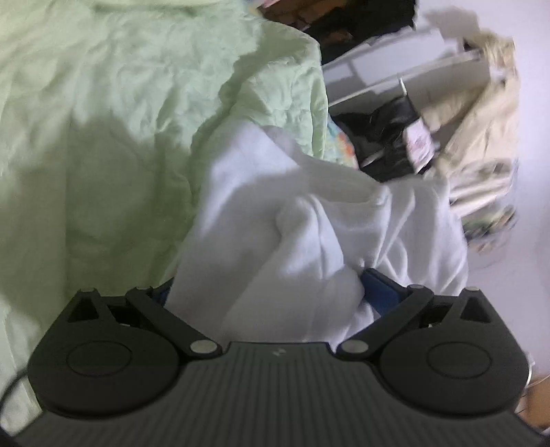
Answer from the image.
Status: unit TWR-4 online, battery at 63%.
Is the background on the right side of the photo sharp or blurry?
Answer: It's blurry.
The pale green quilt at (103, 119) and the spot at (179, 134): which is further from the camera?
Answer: spot at (179, 134)
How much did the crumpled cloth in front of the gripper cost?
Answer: Can't tell from a photo.
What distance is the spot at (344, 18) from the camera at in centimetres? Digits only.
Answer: 81.0
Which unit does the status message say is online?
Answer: The unit online is TWR-4.
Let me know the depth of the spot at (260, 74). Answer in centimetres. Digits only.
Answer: 38.3
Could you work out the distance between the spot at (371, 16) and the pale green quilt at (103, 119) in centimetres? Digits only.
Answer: 108.7
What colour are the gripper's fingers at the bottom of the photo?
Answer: The gripper's fingers are black.
